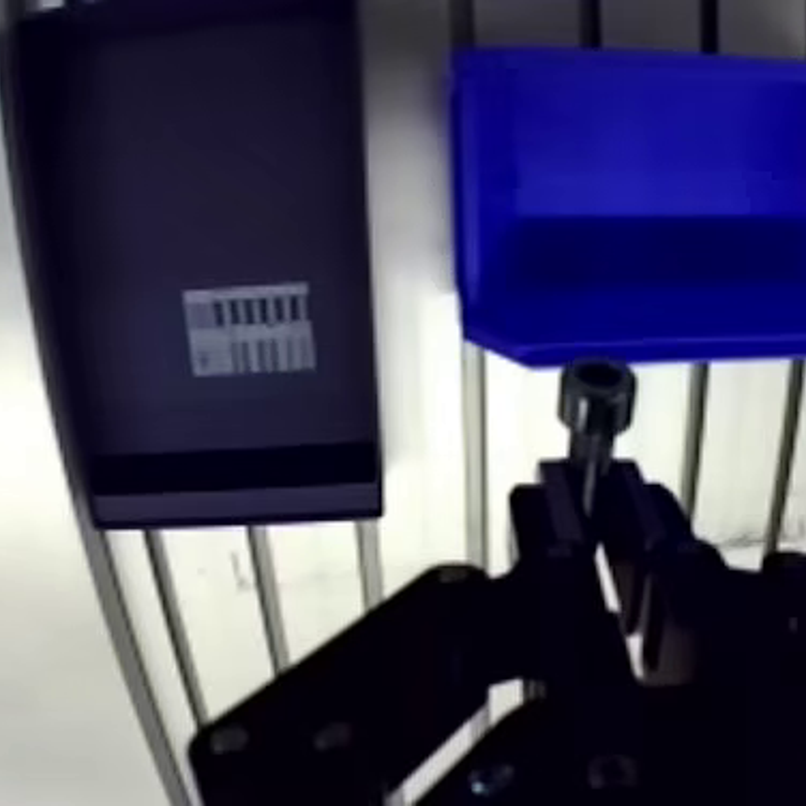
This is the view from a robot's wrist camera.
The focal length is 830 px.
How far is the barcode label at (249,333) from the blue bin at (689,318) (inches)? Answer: about 6.7 in
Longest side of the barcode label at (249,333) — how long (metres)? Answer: about 0.051 m
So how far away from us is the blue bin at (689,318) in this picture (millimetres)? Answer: about 289 mm
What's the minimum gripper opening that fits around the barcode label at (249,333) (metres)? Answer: about 0.036 m
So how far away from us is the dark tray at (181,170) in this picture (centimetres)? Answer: about 29.4 cm
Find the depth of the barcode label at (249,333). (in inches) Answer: about 12.6 in
